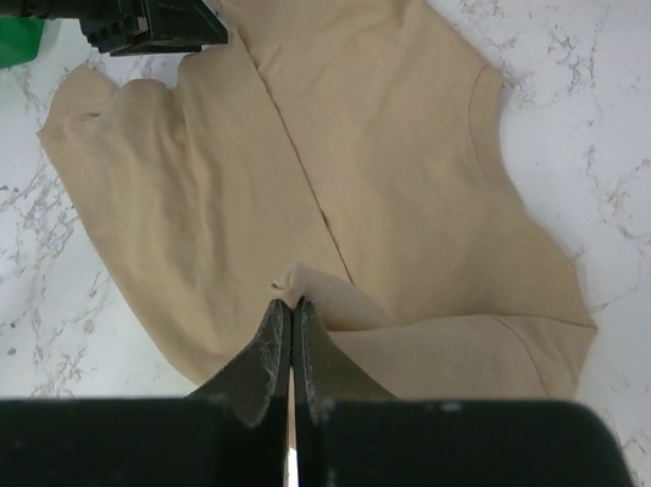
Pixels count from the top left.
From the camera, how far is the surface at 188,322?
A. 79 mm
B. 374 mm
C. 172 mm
B
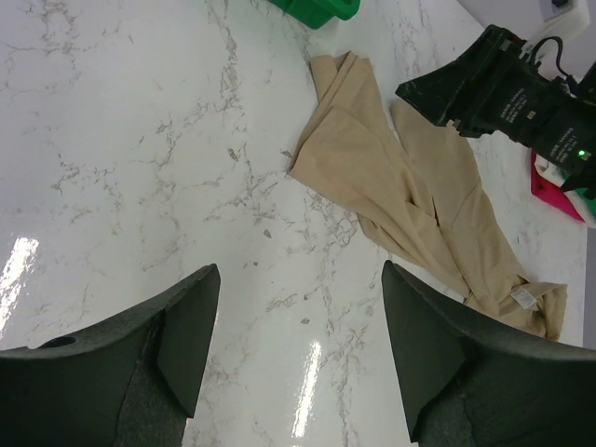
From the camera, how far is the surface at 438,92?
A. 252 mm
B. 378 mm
B
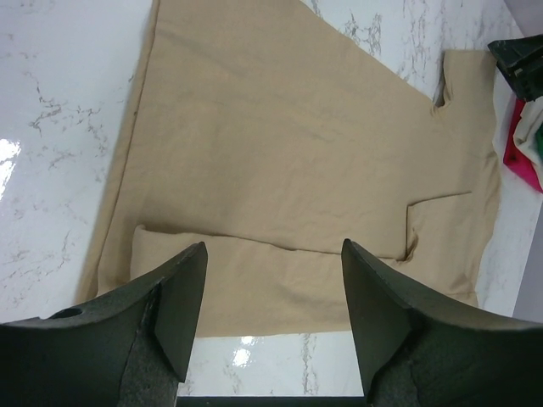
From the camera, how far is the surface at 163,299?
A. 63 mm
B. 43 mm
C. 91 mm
C
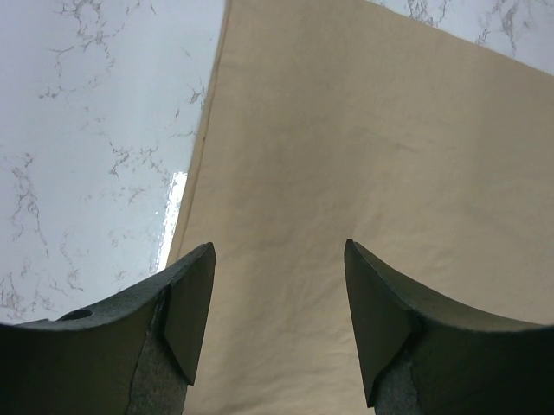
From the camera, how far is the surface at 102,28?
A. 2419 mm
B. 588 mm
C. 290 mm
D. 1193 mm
C
